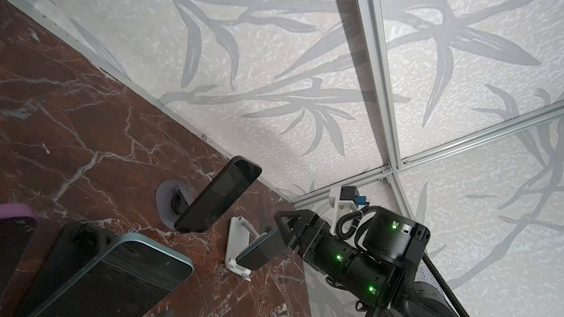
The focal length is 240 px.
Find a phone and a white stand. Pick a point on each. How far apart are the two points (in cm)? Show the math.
Phone: pixel (241, 172), depth ≈ 34.5 cm
White stand: pixel (241, 228), depth ≈ 53.7 cm
Offset in the image plane ≈ 11.0 cm
Depth offset = 53.7 − 34.5 = 19.2 cm
Total distance = √(offset in the image plane² + depth offset²) = √(11.0² + 19.2²) = 22.1 cm
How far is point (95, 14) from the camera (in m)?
0.339
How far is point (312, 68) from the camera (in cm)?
46.7
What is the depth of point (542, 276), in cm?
57.7
